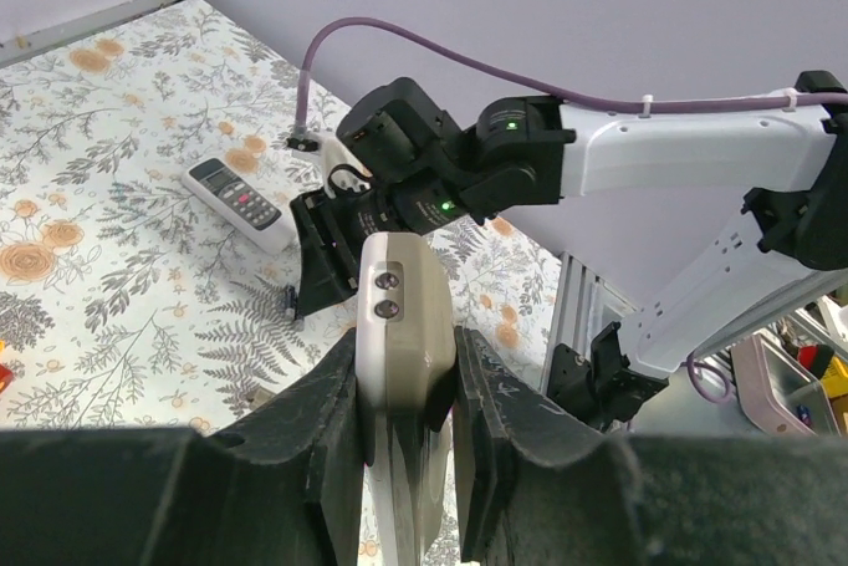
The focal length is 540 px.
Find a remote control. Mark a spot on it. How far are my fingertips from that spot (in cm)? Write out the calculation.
Where the fingertips would meet: pixel (417, 340), depth ≈ 14.9 cm
Remote control: pixel (212, 180), depth ≈ 58.7 cm
Ahead = object depth − fingertip depth = 58.7 − 14.9 = 43.8 cm
Right of the fingertips ≈ -23.3 cm
Down from the fingertips ≈ -12.0 cm
Straight-line distance = √(ahead² + right² + down²) = √(43.8² + (-23.3)² + (-12.0)²) = 51.0 cm
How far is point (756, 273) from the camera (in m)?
0.451
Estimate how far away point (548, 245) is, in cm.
91.0
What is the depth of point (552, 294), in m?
0.829
